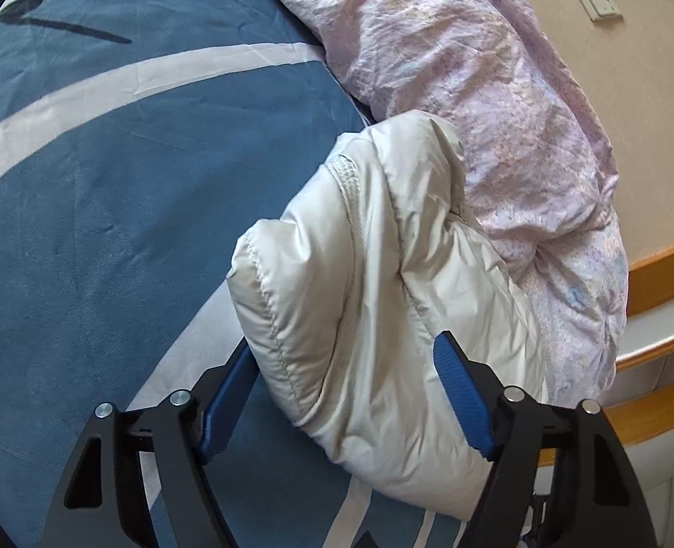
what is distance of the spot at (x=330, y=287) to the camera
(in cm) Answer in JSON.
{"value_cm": 10.1}
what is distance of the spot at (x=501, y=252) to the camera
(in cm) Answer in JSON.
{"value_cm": 32.0}
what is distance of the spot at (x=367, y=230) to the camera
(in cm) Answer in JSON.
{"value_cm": 12.0}
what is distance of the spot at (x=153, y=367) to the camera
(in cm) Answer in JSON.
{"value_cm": 8.7}
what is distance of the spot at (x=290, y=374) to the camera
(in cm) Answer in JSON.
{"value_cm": 9.4}
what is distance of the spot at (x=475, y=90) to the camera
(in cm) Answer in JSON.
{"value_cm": 23.9}
